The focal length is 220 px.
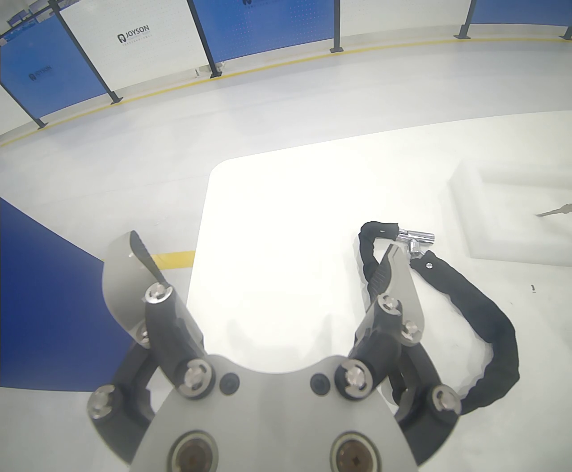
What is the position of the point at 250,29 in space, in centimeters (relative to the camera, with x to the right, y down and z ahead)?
(-28.9, -222.0, 217.7)

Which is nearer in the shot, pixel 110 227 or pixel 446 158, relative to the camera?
pixel 446 158

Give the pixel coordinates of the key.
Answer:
[562, 209]

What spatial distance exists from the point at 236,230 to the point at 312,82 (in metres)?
2.235

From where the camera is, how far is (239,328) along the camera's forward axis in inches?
11.38

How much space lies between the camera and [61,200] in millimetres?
1665

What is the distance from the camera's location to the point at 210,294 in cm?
32.6

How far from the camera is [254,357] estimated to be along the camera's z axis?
0.867 ft

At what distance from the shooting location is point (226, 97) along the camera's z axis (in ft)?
6.993

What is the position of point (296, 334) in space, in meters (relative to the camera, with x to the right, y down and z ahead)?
(0.024, 0.126, 0.272)

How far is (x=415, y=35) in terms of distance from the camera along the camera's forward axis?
224.6 cm

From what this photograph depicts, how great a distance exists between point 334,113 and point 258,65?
1480 millimetres

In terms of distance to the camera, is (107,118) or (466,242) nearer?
(466,242)

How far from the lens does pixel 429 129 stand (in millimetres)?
447

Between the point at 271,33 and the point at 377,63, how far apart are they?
119.4cm

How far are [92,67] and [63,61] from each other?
32.0 centimetres

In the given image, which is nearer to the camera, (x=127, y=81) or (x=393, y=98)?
(x=393, y=98)

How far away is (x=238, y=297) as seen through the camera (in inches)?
12.39

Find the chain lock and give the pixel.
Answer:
(468, 303)
